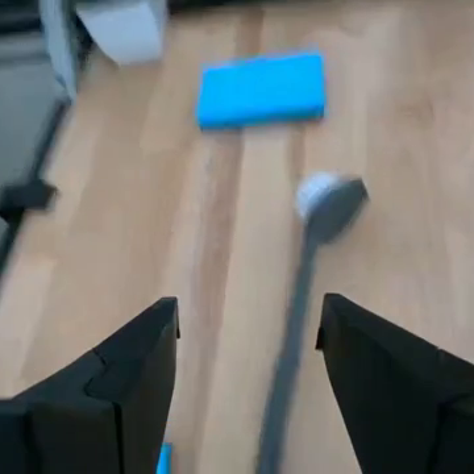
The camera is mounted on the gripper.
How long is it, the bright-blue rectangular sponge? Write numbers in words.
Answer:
ten centimetres
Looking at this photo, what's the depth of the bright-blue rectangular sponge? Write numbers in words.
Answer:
thirty-five centimetres
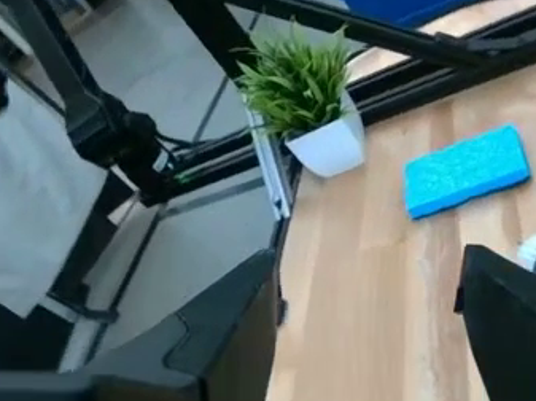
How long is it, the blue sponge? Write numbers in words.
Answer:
ten centimetres
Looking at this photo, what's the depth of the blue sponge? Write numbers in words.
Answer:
forty-three centimetres
